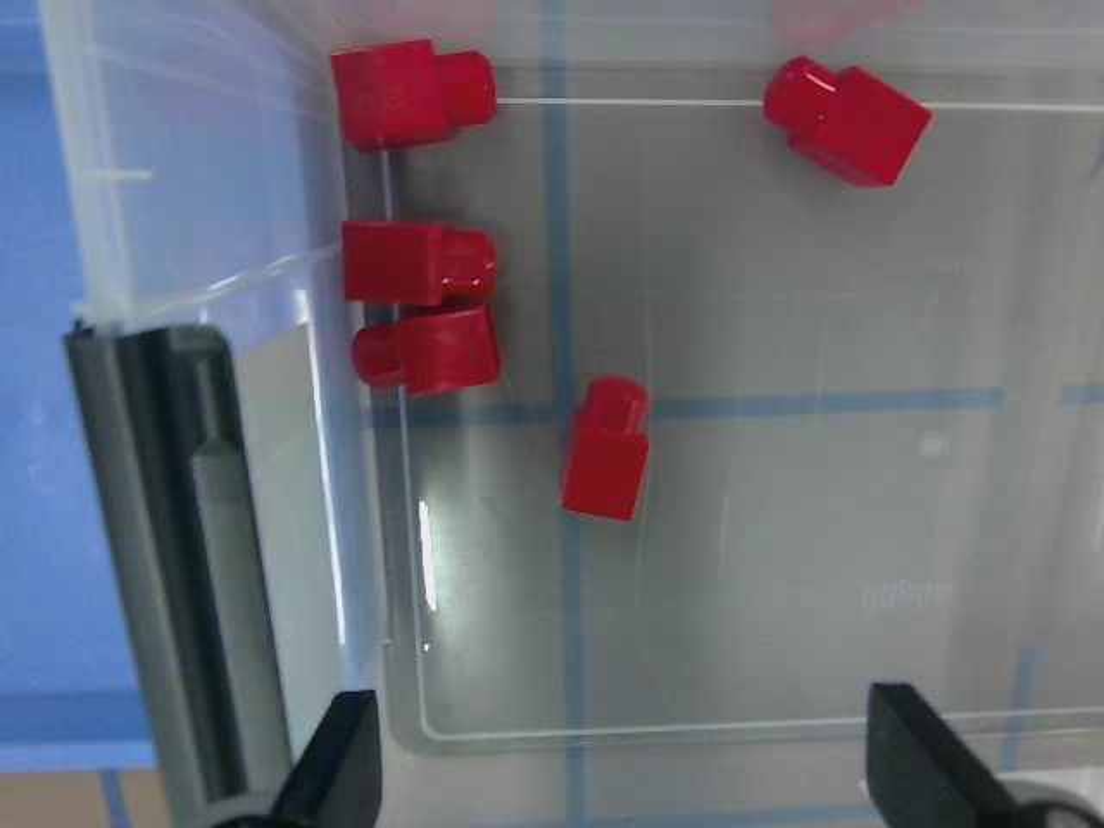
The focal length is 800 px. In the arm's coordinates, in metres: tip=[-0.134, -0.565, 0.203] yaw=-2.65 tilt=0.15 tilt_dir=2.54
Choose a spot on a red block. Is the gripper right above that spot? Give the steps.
Red block: at (849, 121)
Going straight down, the gripper lands at: (554, 432)
Error right in the picture ≈ 0.113 m
Error up in the picture ≈ 0.128 m
Picture right, in the arm's axes = (cos(yaw), sin(yaw)) = (cos(-2.65), sin(-2.65)) = (-0.882, -0.472)
Picture up, in the arm's axes = (-sin(yaw), cos(yaw)) = (0.472, -0.882)
Move = error right × picture right + error up × picture up = 0.113 × (-0.882, -0.472) + 0.128 × (0.472, -0.882) = (-0.039, -0.166) m
Target = tip + move = (-0.134, -0.565) + (-0.039, -0.166) = (-0.173, -0.731) m
Distance to move = √((-0.039)² + (-0.166)²) = 0.171 m
Lined up (within 0.02 m)? 0.171 ≥ 0.02, so no
